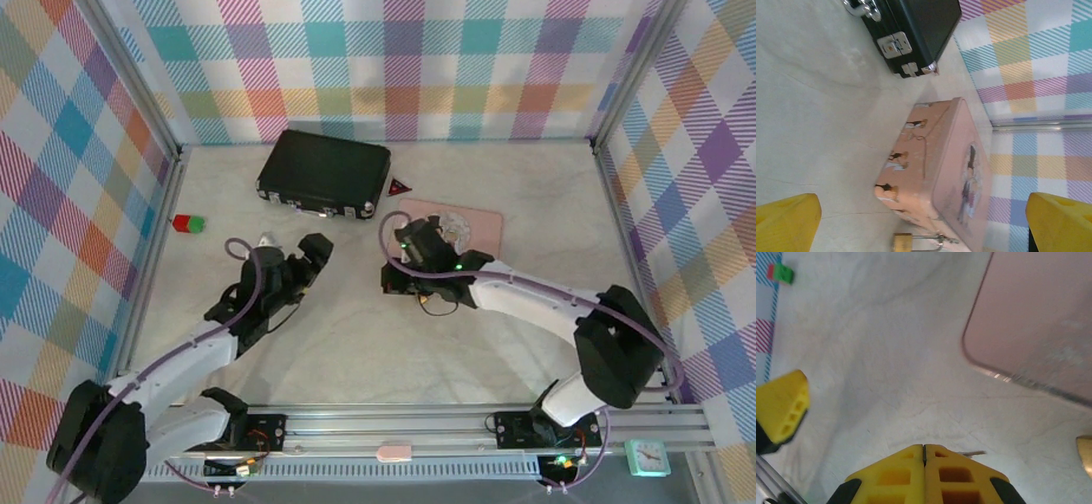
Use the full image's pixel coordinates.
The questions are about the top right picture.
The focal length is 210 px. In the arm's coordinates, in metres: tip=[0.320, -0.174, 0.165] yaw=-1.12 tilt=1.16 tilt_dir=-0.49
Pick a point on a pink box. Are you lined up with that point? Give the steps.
Pink box: pixel (940, 173)
Spot straight below the gripper: (760, 183)
Error right in the image: about 0.141 m
Error up in the image: about -0.002 m
Image right, in the arm's axes = (cos(yaw), sin(yaw)) = (cos(-1.12), sin(-1.12)) = (0.436, -0.900)
Image up, in the arm's axes = (-sin(yaw), cos(yaw)) = (0.900, 0.436)
Move = error right * image right + error up * image up = 0.141 * (0.436, -0.900) + (-0.002) * (0.900, 0.436) = (0.060, -0.128) m
Goal = tip + move = (0.320, -0.174) + (0.060, -0.128) = (0.380, -0.302) m
Distance to move = sqrt(0.060^2 + (-0.128)^2) = 0.141 m
Lined up (within 0.02 m)? 0.141 >= 0.02, so no
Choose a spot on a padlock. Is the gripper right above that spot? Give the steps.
Padlock: pixel (903, 242)
Spot straight below the gripper: (760, 183)
Error right in the image: about 0.168 m
Error up in the image: about -0.102 m
Image right, in the arm's axes = (cos(yaw), sin(yaw)) = (cos(-1.12), sin(-1.12)) = (0.436, -0.900)
Image up, in the arm's axes = (-sin(yaw), cos(yaw)) = (0.900, 0.436)
Move = error right * image right + error up * image up = 0.168 * (0.436, -0.900) + (-0.102) * (0.900, 0.436) = (-0.019, -0.196) m
Goal = tip + move = (0.320, -0.174) + (-0.019, -0.196) = (0.301, -0.370) m
Distance to move = sqrt((-0.019)^2 + (-0.196)^2) = 0.197 m
Lined up (within 0.02 m)? 0.197 >= 0.02, so no
